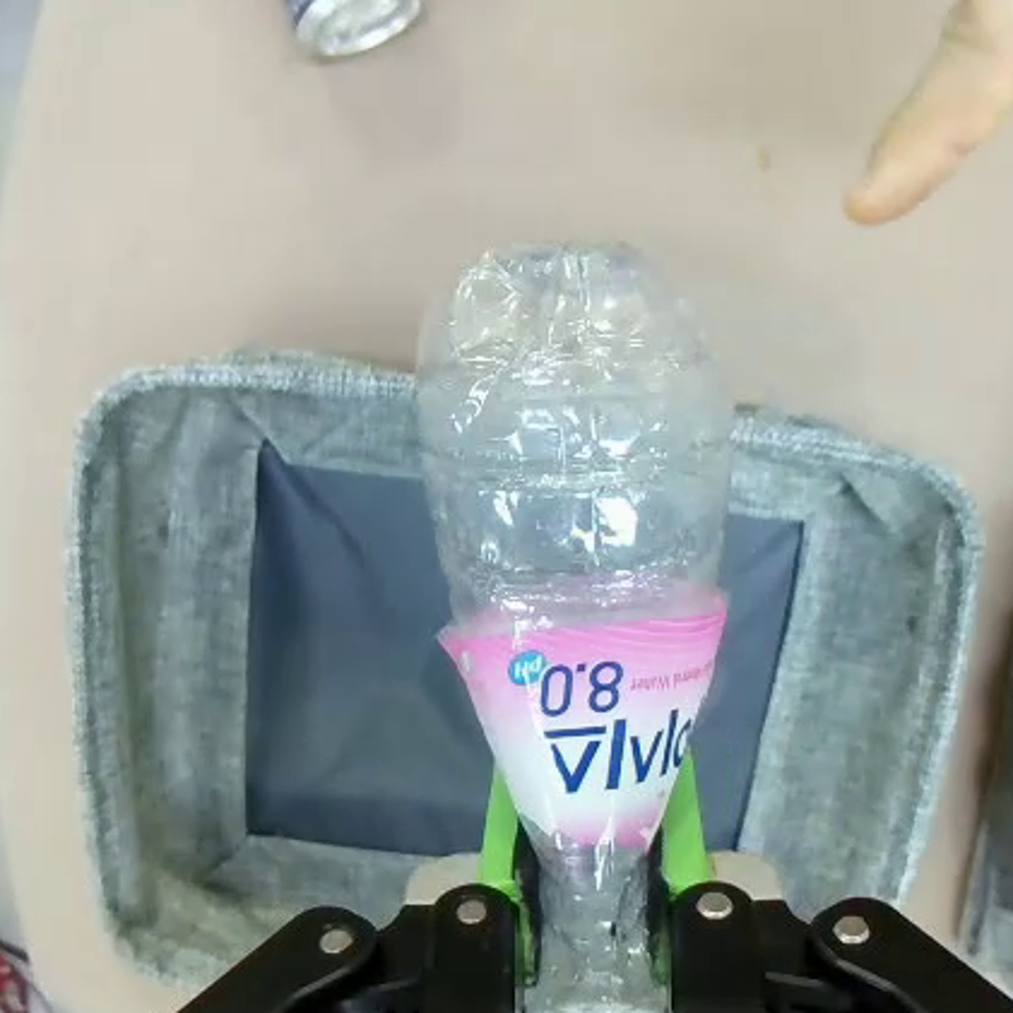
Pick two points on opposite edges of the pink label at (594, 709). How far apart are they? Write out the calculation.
Real span: about 3.0 cm
Edge pixels: (583, 626), (612, 841)
Span in the image = sqrt((612 - 583)^2 + (841 - 626)^2) = 217 px
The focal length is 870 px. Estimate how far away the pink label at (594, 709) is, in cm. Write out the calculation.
Distance from the camera = focal length * real span / span in the image = 870 * 3.0 / 217 = 12.0 cm
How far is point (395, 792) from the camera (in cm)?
34.3
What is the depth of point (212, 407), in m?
0.300
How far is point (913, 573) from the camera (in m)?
0.302
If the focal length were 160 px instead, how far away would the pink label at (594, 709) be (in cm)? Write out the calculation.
Distance from the camera = focal length * real span / span in the image = 160 * 3.0 / 217 = 2.2 cm
